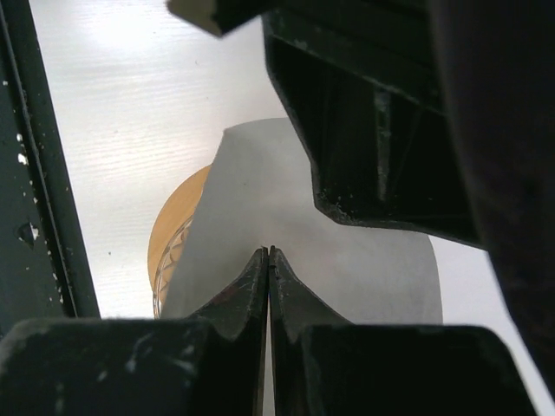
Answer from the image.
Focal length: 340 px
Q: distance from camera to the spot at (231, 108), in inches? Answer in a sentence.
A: The distance from the camera to the spot at (231, 108) is 12.2 inches.
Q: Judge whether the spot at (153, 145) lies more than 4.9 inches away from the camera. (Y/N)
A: Y
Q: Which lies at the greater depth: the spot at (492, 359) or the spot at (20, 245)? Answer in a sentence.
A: Of the spot at (492, 359) and the spot at (20, 245), the one farther from the camera is the spot at (20, 245).
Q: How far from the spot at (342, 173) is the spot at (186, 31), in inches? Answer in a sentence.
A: The direct distance between the spot at (186, 31) and the spot at (342, 173) works out to 10.4 inches.
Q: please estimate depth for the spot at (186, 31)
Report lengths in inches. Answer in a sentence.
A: The distance between the lens and the spot at (186, 31) is 11.6 inches.
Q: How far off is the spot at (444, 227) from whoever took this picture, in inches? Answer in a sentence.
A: By my estimate, the spot at (444, 227) is 3.1 inches from the camera.
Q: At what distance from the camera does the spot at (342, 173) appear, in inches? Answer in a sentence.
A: By my estimate, the spot at (342, 173) is 3.8 inches from the camera.
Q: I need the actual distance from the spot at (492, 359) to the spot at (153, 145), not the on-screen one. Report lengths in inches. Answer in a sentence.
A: As the crow flies, the spot at (492, 359) to the spot at (153, 145) is 12.3 inches.
